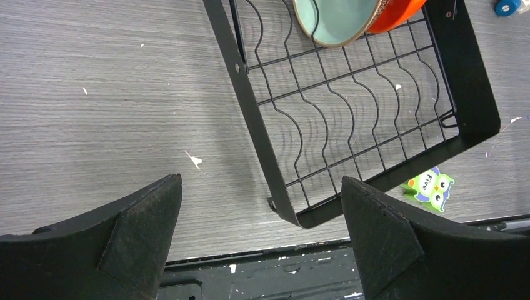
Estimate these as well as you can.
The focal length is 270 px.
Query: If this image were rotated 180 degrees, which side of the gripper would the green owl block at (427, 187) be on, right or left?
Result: left
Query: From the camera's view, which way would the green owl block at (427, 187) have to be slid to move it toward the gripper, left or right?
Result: left
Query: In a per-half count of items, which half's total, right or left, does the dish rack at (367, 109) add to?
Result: right
